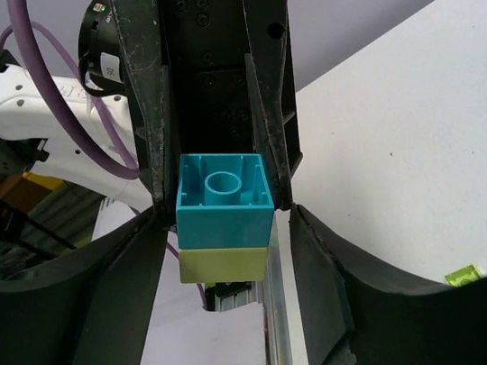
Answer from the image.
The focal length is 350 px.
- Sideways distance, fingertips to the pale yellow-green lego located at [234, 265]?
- right 0.3 centimeters
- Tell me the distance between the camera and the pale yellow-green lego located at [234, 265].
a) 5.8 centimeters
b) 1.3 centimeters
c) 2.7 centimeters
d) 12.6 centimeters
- d
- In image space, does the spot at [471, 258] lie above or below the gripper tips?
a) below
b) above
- a
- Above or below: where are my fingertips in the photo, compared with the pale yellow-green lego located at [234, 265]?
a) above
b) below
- a
